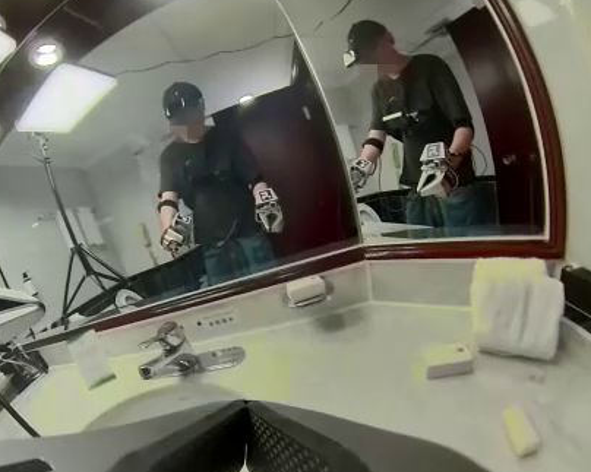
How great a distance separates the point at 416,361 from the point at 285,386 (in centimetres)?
20.9

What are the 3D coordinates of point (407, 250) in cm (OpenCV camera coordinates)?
(21.8, 2.2, 42.6)

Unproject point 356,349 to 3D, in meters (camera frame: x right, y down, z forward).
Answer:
(0.113, 0.192, 0.353)

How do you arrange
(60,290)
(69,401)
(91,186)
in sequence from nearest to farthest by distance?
(69,401) < (60,290) < (91,186)

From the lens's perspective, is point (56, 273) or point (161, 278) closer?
point (56, 273)

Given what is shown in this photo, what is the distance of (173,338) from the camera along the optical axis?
1.169 feet

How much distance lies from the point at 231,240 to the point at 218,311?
705 millimetres

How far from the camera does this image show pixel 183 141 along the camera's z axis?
3.351 feet

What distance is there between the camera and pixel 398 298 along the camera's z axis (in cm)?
45.9

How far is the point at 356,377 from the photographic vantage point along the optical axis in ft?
0.956

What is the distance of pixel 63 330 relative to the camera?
1.429 feet

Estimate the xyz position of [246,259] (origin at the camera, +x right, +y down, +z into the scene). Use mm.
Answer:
(-261, 122, 1166)

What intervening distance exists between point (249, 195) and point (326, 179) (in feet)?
2.734

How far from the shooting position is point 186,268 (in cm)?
199.6

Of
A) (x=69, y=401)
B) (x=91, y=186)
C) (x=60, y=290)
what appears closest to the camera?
(x=69, y=401)

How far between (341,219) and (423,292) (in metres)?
1.424

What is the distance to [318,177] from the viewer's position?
1.752 meters

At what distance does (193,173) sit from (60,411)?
3.622ft

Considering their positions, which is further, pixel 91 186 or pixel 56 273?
pixel 91 186

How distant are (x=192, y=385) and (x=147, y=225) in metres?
1.840

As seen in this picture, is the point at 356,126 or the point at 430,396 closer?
the point at 430,396

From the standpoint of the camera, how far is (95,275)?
724 mm

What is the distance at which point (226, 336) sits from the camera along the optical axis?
18.78 inches
